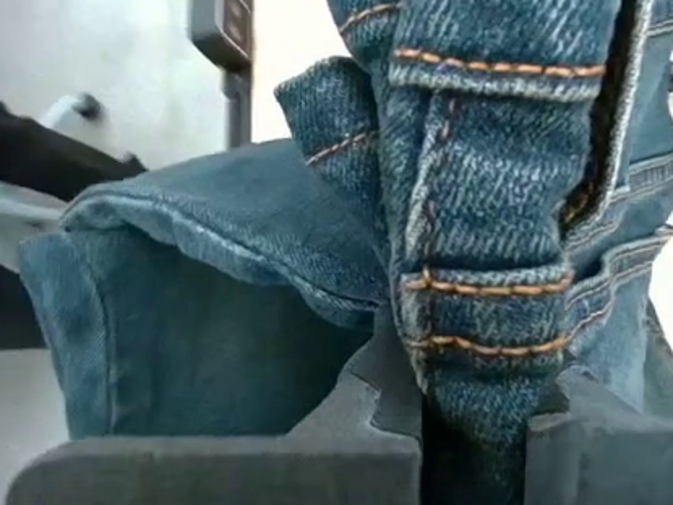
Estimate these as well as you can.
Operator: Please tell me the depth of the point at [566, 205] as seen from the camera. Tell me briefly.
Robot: The estimated depth of the point at [566, 205] from the camera is 74mm.
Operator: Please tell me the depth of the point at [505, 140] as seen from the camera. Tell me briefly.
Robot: The estimated depth of the point at [505, 140] from the camera is 66mm.
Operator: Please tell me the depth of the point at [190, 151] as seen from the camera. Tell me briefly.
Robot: The estimated depth of the point at [190, 151] from the camera is 1294mm.
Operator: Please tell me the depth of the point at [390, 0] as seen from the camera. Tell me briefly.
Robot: The estimated depth of the point at [390, 0] from the camera is 72mm.
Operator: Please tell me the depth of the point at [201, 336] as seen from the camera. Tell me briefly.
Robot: The estimated depth of the point at [201, 336] from the camera is 173mm.
